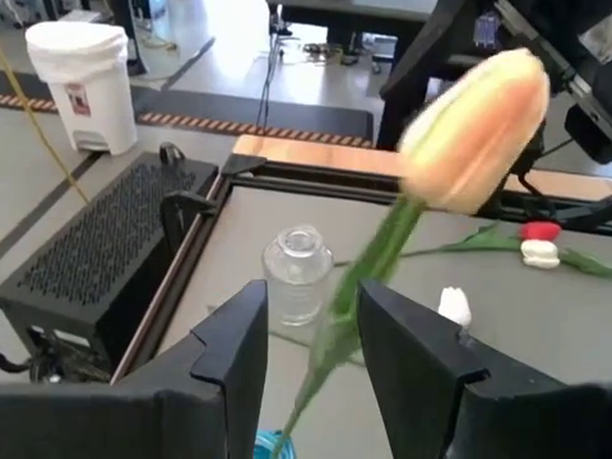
Q1. How far away from the viewer does the spot at pixel <103, 161> sit, in meters? Just the number.
A1. 2.14

Q2. Say how far the spot at pixel <167, 86> is from the spot at pixel <64, 38>. Answer in meters. Just the number.
A2. 1.08

Q3. Please report the distance between the lens and the spot at pixel <167, 86>. Answer in meters. Just the number.
A3. 2.87

Q4. Answer this for the image: the spot at pixel <64, 38> closer to the camera than the spot at pixel <211, 80>? (yes/no)
A4. yes

Q5. How far does the spot at pixel <117, 92> lie from the point of view of this shot, in meters? Just the number.
A5. 2.01

Q6. Checking: how far is the spot at pixel <191, 89> from my camera right now, in meters? Just the number.
A6. 2.85

Q7. Has the spot at pixel <100, 33> got more than 4.2 m of space between it and the camera? (yes/no)
A7. no

Q8. Measure the straight-line distance from the spot at pixel <191, 89> to the spot at pixel <103, 161>. Answer in meters. Just the number.
A8. 0.98

